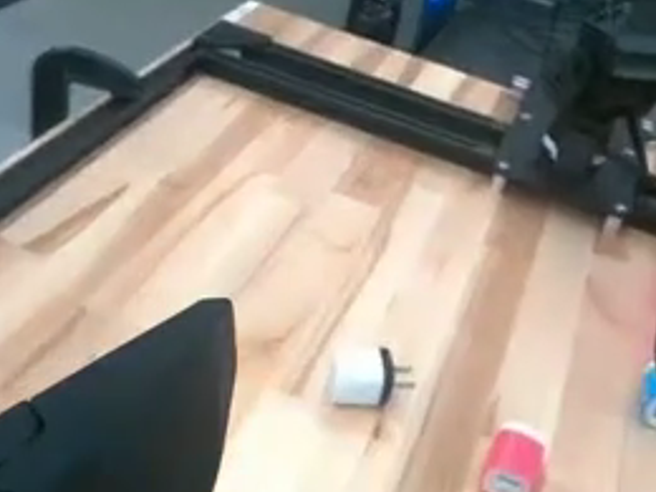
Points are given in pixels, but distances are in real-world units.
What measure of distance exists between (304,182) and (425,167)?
122 millimetres

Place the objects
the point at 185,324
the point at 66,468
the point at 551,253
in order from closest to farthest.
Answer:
the point at 66,468
the point at 185,324
the point at 551,253

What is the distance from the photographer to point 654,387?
0.537 m

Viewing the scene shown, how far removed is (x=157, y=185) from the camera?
26.04 inches

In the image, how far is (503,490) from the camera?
473 mm

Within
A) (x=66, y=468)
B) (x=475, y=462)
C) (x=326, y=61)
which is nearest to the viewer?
(x=66, y=468)

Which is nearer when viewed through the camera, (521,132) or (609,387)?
(609,387)

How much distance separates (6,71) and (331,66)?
1.956 metres

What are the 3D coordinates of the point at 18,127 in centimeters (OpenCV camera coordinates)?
(-84.7, -33.0, 229.1)

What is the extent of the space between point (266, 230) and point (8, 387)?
22.2cm

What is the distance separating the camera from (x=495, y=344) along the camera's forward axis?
58.2 centimetres

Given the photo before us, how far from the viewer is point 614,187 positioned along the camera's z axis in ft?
2.341

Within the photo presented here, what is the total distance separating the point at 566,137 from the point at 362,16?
2061 mm

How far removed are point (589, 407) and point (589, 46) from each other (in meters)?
0.305

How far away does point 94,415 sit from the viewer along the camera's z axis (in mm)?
74

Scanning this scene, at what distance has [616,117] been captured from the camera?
69.3cm

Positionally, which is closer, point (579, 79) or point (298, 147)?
point (579, 79)

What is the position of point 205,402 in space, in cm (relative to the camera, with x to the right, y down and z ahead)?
(-1.4, 1.7, 9.4)

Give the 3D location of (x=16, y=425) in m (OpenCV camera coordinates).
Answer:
(-0.026, 0.015, 0.073)

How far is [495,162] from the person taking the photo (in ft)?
2.419

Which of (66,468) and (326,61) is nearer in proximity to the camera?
(66,468)

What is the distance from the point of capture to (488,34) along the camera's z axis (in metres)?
2.757

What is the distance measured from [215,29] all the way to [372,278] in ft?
1.231
